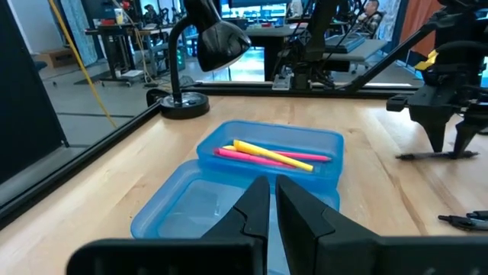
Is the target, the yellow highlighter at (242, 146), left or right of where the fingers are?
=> left
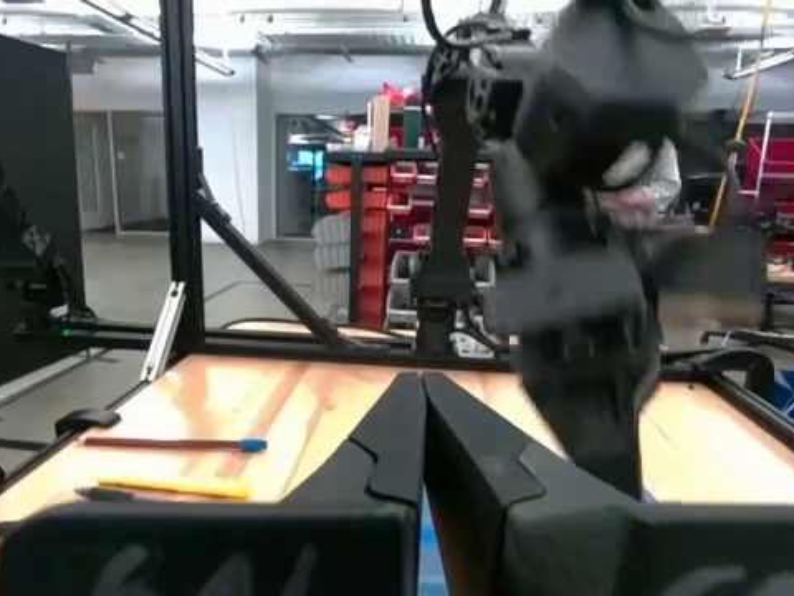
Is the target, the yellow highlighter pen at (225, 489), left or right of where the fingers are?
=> left
